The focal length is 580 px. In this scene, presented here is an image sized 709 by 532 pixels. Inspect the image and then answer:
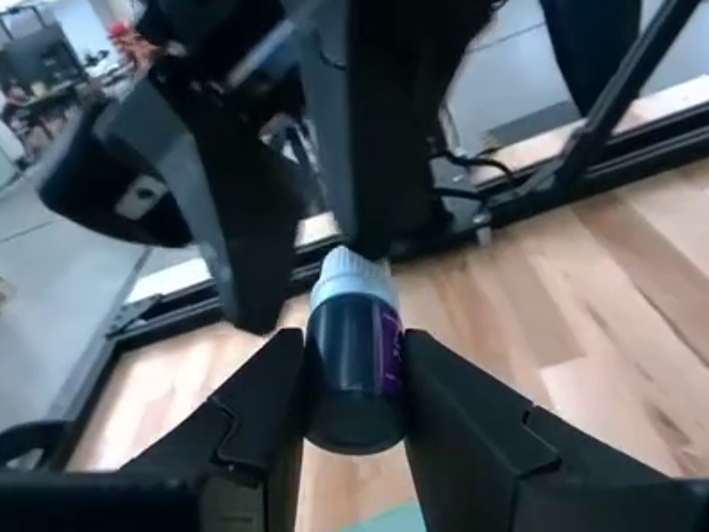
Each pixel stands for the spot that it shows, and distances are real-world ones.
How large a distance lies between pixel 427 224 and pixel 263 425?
53.5 centimetres

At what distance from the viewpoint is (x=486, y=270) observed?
53.4 centimetres

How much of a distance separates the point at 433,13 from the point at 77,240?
195.97 inches

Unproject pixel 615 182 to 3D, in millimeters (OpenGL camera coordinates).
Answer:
(247, 79, -569)

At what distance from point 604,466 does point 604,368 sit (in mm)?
355

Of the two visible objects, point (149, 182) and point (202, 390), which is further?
point (202, 390)

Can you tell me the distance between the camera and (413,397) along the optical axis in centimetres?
9.6

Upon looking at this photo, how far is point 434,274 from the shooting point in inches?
22.01

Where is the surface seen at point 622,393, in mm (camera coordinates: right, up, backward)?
(163, -78, -368)

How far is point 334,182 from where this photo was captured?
0.350 ft

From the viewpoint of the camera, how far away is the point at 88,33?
4.859 m

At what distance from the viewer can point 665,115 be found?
0.608 metres

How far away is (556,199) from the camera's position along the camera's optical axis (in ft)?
1.889

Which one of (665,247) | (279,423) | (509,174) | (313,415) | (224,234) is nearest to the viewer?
(279,423)

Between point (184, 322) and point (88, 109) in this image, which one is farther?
point (184, 322)

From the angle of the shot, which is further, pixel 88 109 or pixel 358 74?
pixel 88 109

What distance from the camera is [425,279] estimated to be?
21.98 inches

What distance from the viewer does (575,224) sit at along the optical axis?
0.544 metres

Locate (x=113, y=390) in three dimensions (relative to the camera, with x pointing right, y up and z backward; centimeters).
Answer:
(-25.5, -13.1, -59.3)

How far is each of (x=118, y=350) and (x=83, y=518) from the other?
671mm

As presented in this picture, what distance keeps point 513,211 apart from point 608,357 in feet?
0.717

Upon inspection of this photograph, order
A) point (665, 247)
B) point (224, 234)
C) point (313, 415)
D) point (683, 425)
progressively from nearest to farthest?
point (313, 415), point (224, 234), point (683, 425), point (665, 247)
